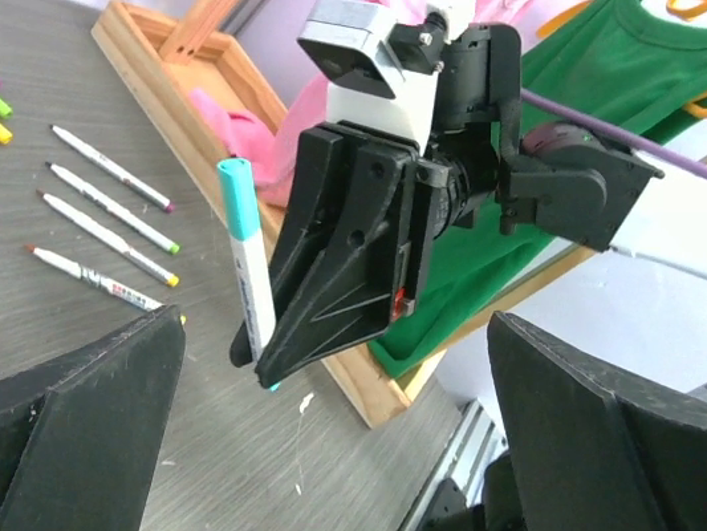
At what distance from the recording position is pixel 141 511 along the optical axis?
119 millimetres

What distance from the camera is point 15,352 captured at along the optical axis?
331 millimetres

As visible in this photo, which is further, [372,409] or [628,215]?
[372,409]

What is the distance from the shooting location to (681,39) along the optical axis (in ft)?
1.430

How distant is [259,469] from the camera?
1.392 feet

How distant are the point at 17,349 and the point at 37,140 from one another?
0.691ft

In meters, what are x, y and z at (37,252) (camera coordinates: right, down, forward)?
(-0.235, -0.009, 0.379)

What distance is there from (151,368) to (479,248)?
39.5 centimetres

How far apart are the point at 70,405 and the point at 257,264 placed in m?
0.129

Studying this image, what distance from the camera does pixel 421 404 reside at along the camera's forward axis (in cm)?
67.4

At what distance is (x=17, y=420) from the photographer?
0.235ft

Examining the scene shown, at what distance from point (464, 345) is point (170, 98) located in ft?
1.764

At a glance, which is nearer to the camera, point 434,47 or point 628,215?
point 434,47

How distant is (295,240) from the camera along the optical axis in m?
0.256

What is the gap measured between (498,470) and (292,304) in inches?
13.50

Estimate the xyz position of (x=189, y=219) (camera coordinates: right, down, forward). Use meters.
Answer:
(-0.173, -0.048, 0.541)

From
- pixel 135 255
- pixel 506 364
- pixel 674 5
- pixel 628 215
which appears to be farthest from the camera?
pixel 674 5

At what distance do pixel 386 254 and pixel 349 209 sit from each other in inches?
1.22

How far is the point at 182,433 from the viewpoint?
1.279 feet

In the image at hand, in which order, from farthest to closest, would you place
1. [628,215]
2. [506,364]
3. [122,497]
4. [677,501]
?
[628,215] → [506,364] → [122,497] → [677,501]

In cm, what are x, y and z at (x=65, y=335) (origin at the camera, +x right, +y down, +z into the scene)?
(-20.6, 5.0, 36.5)

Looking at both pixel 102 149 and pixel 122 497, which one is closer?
pixel 122 497

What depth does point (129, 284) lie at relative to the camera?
0.434 meters
